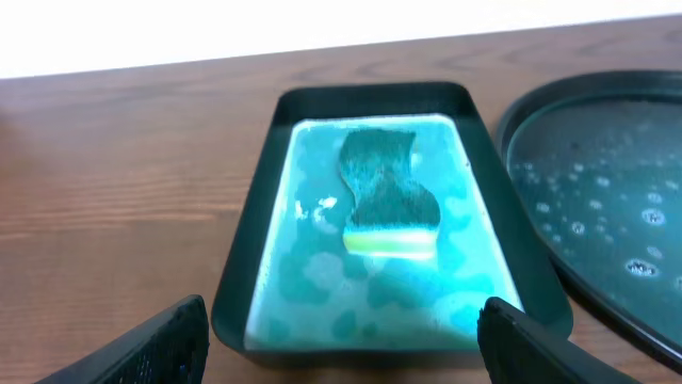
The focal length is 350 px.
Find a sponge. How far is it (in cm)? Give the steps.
Position in the image: (388, 193)
Edges: (353, 194), (433, 194)
Apparent span = 433 − 353 = 80 px
Physical span ≈ 5.9 cm
Distance = focal length × physical span / apparent span = 350 × 5.9 / 80 = 25.8 cm
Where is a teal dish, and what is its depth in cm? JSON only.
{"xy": [256, 213], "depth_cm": 26.2}
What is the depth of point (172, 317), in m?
0.077
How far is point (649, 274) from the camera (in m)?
0.220
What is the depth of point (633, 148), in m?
0.309
